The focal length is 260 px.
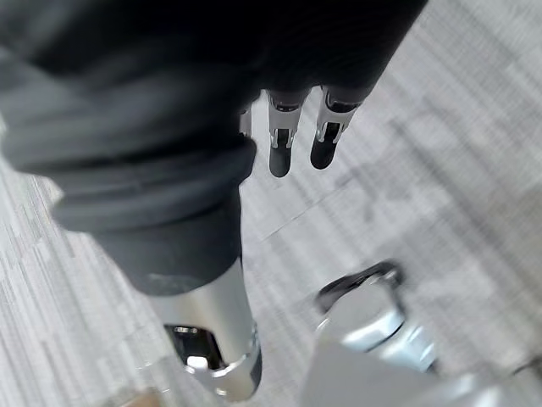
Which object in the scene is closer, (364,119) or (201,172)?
(201,172)

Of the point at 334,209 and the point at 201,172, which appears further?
the point at 334,209

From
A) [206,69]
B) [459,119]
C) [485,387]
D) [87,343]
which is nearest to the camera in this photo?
[206,69]

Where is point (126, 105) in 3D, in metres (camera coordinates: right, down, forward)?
(-0.026, -0.020, 0.048)

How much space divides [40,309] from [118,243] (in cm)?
118.9

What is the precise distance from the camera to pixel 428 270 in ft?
1.643

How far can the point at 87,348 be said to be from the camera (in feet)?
2.672

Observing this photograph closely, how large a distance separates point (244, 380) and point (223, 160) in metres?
0.095

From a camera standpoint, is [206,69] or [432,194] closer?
[206,69]

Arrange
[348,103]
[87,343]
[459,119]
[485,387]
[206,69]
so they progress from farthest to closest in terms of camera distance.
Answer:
[87,343] → [459,119] → [485,387] → [348,103] → [206,69]

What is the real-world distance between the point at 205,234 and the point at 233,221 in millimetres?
11

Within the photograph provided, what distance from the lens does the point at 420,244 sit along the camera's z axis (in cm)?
50.9

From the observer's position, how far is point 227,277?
84 millimetres

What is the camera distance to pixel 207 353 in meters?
0.095

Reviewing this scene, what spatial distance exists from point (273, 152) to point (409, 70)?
1.672 ft

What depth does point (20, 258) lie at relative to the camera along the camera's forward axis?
3.213 feet

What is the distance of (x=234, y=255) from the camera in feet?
0.268

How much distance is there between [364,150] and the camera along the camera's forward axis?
55.0cm

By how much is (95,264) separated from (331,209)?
74.6 centimetres

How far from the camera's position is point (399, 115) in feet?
1.726

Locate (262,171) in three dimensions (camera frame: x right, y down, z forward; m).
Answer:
(-0.001, -0.102, 0.623)

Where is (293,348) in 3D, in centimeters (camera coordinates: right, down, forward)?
(7.0, 30.5, 57.7)

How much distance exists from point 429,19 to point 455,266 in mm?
489
